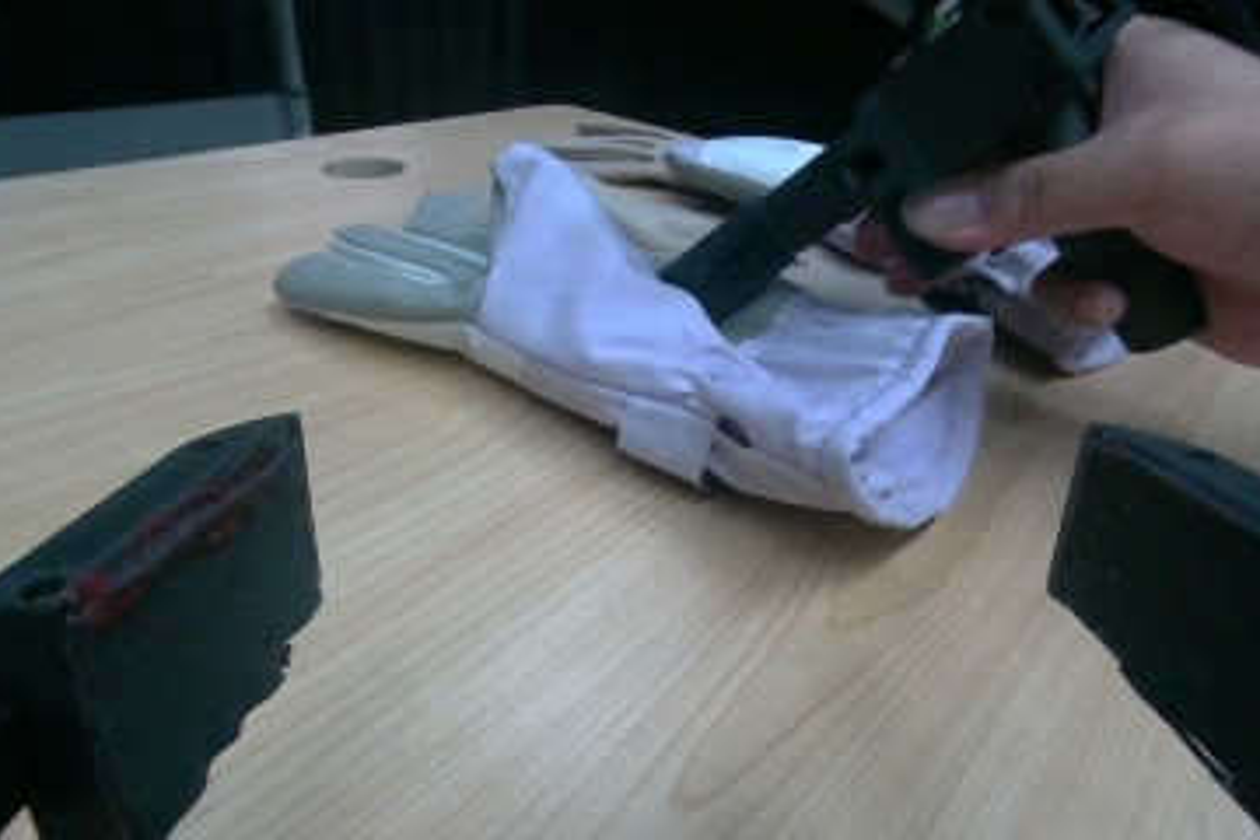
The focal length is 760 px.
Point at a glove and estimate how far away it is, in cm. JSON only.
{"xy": [810, 411], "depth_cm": 18.3}
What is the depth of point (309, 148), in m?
0.495
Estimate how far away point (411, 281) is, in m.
0.256
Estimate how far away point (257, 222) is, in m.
0.372
